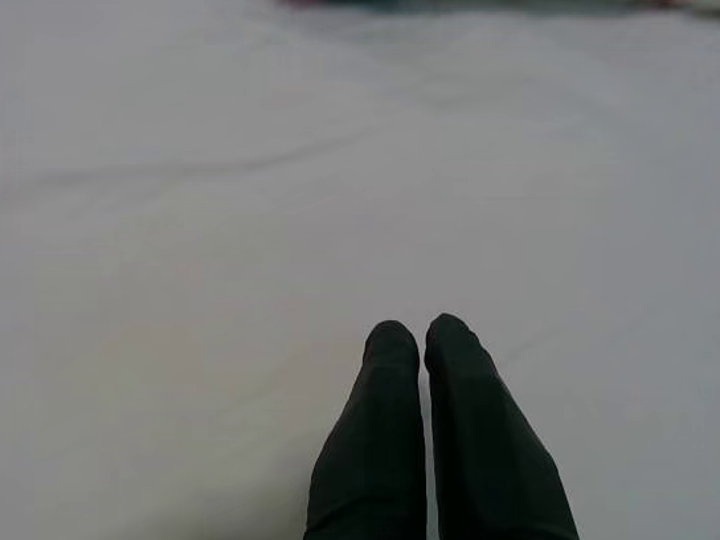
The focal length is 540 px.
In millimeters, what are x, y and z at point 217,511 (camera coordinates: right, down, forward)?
(-33, 56, 125)

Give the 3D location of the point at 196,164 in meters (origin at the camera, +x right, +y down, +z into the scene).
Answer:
(-0.061, -0.039, 0.202)

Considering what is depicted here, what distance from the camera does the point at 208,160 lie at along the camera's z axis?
0.668ft

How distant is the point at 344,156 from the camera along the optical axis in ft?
0.687

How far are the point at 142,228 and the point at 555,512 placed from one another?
0.531 feet

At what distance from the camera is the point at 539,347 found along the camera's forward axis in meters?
0.160

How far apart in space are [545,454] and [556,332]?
102mm

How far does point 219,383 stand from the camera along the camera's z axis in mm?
148

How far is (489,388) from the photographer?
0.245 feet

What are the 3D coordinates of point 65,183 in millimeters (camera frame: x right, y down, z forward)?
(-106, -31, 197)

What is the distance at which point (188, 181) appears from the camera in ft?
0.647

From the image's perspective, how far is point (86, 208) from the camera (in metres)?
0.190

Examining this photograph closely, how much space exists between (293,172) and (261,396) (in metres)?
0.091

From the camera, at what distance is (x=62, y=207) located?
0.625 ft

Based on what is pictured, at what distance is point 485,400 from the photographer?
0.072m
